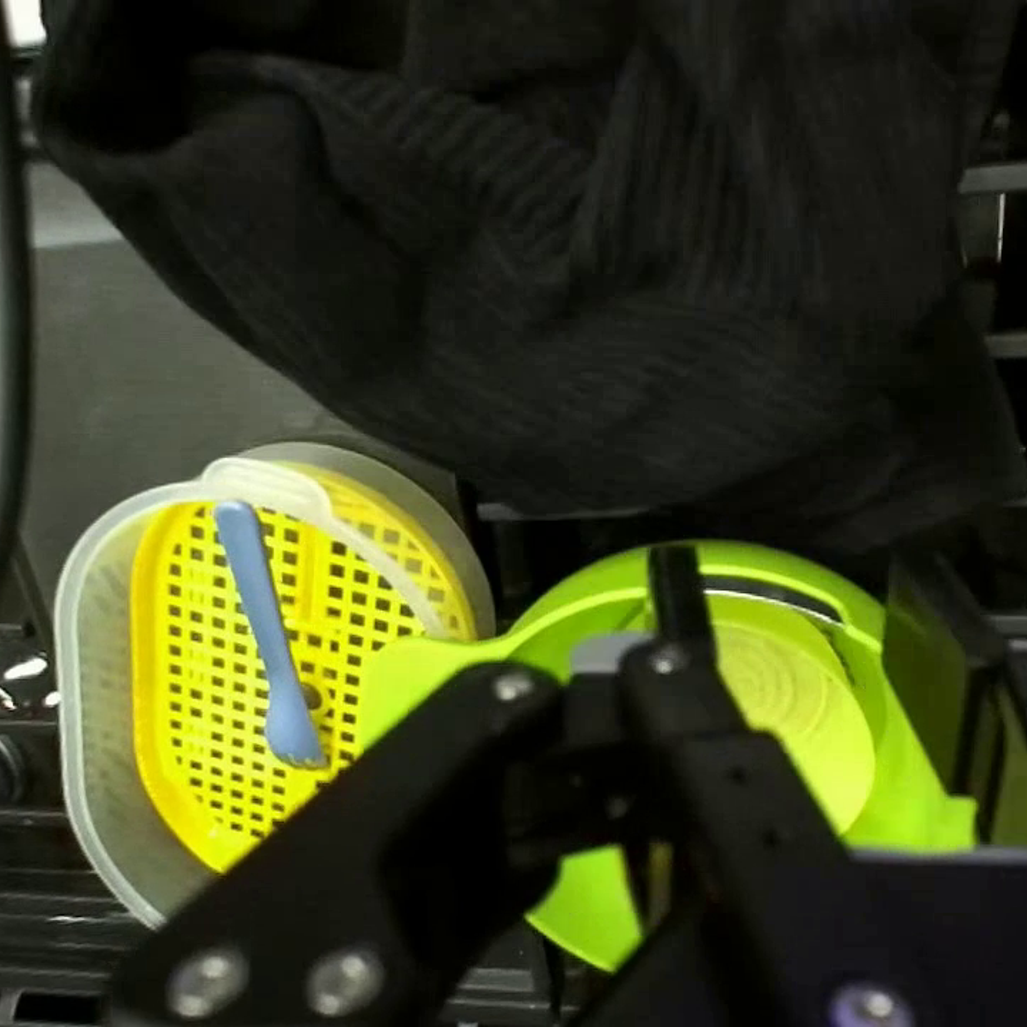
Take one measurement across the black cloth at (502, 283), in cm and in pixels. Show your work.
True size ≈ 24.4 cm
Endpoints: (166, 283), (960, 283)
Size in pixels = 960 - 166 = 794 px
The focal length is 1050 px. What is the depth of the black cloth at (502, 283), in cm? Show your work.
Depth = focal length · true size / size in pixels = 1050 · 24.4 / 794 = 32.3 cm
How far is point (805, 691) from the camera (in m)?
0.38
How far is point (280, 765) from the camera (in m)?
0.49
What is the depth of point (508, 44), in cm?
32.2
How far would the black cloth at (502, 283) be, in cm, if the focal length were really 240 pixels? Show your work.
Depth = focal length · true size / size in pixels = 240 · 24.4 / 794 = 7.4 cm
